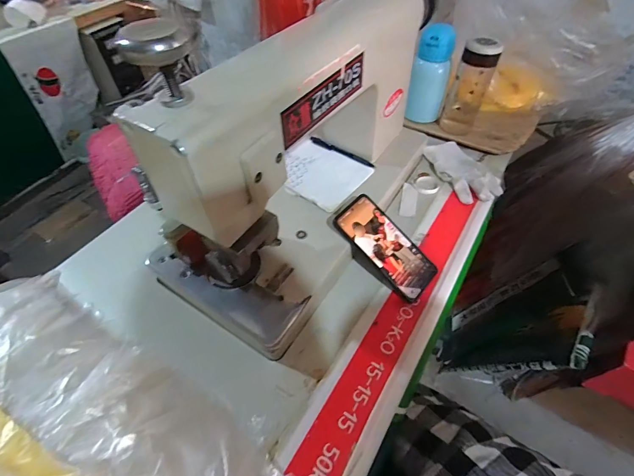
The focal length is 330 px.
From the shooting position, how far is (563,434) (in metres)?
1.013

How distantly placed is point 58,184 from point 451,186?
188.8 cm

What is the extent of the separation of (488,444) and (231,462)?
33.5 cm

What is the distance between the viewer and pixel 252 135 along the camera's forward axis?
0.999 ft

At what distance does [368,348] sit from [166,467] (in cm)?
26.1

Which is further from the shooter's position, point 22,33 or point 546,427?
point 22,33

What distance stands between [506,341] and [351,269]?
71.9cm

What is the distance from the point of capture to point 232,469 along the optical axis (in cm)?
35.2

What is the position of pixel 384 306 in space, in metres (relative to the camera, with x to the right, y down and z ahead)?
(0.097, 0.099, 0.483)

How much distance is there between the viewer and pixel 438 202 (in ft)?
2.009

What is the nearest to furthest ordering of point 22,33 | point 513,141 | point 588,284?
point 513,141 < point 588,284 < point 22,33

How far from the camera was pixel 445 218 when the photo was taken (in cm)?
58.3

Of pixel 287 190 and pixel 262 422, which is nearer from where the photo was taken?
pixel 262 422

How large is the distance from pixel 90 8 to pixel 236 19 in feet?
2.059

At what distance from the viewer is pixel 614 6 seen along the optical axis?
2.356 ft

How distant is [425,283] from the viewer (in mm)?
494

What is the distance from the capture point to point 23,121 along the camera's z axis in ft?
5.106

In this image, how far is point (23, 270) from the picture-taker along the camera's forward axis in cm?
152.3

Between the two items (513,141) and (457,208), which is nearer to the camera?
(457,208)

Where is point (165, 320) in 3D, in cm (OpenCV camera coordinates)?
(-21.3, 11.6, 47.2)

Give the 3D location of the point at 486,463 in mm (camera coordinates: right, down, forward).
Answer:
(208, 276, 410)

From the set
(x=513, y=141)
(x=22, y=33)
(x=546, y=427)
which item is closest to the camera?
(x=513, y=141)

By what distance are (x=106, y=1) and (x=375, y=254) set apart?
1700mm
